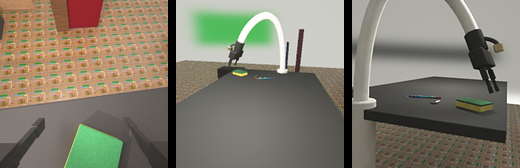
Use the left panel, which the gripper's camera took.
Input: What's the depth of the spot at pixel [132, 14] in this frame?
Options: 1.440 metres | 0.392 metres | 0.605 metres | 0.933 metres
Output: 1.440 metres
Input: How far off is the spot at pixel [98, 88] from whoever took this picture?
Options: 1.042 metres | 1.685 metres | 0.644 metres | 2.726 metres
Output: 1.042 metres
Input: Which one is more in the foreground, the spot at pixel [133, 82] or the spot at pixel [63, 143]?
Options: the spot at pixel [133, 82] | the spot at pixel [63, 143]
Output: the spot at pixel [63, 143]
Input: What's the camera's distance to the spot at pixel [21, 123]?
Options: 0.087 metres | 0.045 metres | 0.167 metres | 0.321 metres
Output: 0.167 metres
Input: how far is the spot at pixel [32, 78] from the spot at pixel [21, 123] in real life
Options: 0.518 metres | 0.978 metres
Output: 0.978 metres
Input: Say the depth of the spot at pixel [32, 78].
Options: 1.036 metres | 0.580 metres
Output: 1.036 metres
